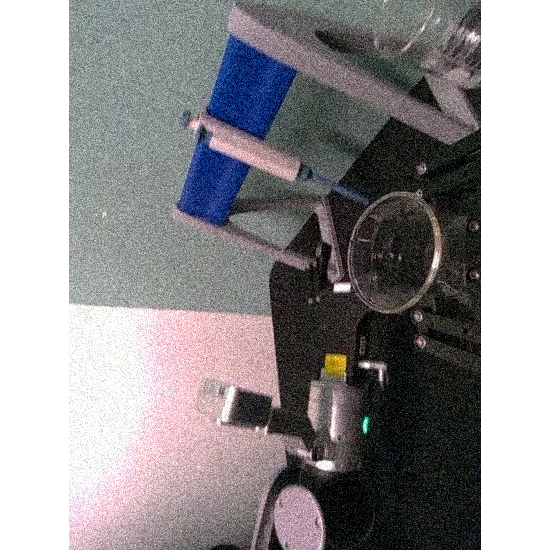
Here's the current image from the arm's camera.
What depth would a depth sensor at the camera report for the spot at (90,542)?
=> 75.9 cm or so.
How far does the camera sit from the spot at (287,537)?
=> 31.8 cm or so.
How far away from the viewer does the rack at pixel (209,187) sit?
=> Approximately 49.0 cm.
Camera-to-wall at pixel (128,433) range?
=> It's roughly 87.6 cm from the lens.
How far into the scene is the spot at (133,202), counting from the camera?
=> Somewhere near 65.1 cm.
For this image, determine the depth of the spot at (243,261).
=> About 86.8 cm.
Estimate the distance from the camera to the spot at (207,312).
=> The camera is 110.3 cm from the spot at (207,312).
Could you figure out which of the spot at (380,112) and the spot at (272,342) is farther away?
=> My answer is the spot at (272,342).
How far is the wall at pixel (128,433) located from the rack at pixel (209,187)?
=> ~67.7 cm
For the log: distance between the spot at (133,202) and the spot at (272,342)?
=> Best guess: 64.3 cm.
